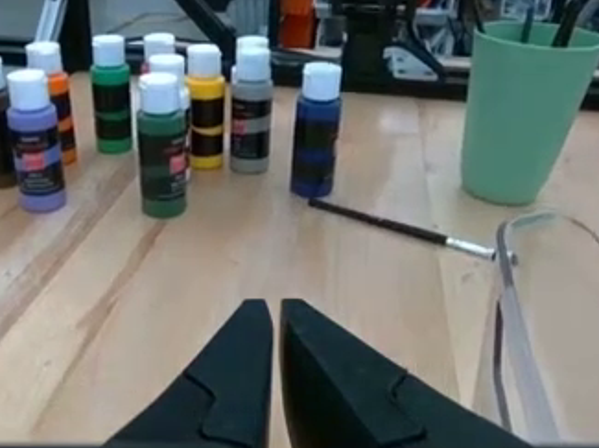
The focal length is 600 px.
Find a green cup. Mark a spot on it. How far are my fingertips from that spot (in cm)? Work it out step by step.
Where the fingertips would meet: pixel (270, 325), depth ≈ 10.9 cm
Green cup: pixel (524, 115), depth ≈ 42.3 cm
Ahead = object depth − fingertip depth = 42.3 − 10.9 = 31.4 cm
Right of the fingertips ≈ 21.1 cm
Down from the fingertips ≈ -9.5 cm
Straight-line distance = √(ahead² + right² + down²) = √(31.4² + 21.1² + (-9.5)²) = 39.0 cm
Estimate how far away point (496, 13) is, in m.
2.030
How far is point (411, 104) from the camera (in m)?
0.665
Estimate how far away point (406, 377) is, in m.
0.074
